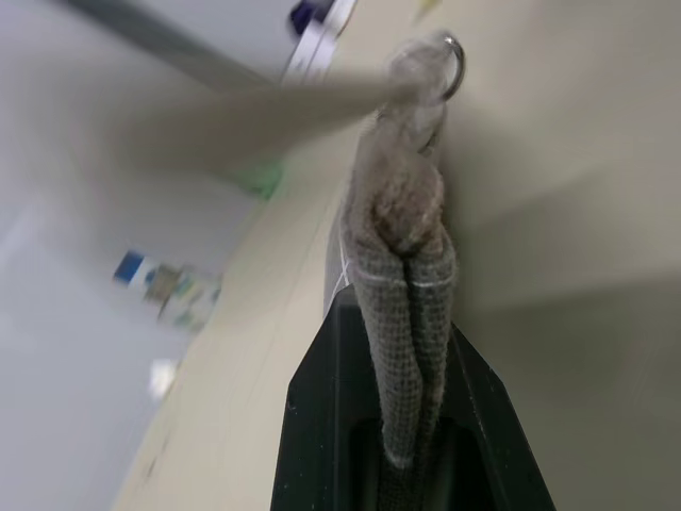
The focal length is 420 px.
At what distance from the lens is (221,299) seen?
1.809 feet

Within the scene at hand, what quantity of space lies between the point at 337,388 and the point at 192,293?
1.758 feet

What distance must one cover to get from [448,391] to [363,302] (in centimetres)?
2.0

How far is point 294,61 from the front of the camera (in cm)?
58.9

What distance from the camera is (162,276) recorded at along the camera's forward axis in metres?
0.559

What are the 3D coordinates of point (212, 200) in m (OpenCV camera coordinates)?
(-0.231, -0.104, 0.763)

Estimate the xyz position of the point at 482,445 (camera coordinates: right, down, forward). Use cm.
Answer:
(2.0, 2.6, 5.7)

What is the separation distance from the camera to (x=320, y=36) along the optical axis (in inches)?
24.18

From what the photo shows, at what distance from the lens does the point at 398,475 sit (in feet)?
0.199

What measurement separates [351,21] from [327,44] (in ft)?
0.153

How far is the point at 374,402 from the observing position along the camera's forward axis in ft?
0.202

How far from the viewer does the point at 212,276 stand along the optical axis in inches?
23.21

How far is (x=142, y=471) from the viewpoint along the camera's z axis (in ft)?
1.671

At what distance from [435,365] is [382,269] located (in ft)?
0.052

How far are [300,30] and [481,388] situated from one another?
2.224ft

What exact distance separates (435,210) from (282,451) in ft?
0.134

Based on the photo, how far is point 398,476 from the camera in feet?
0.199

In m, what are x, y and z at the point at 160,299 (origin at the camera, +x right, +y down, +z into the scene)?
(-0.239, 0.056, 0.558)
